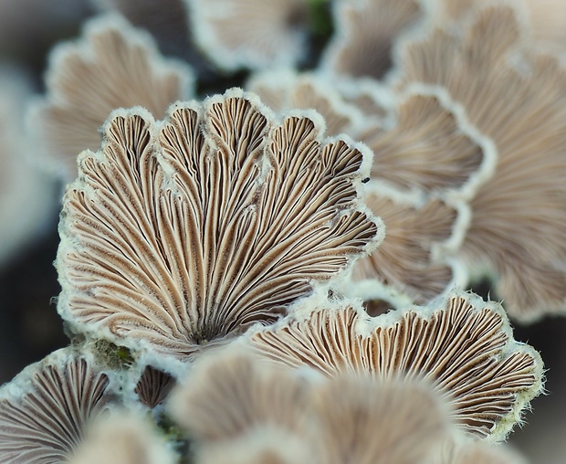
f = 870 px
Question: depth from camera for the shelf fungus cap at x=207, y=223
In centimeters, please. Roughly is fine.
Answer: I'd say 6 cm.

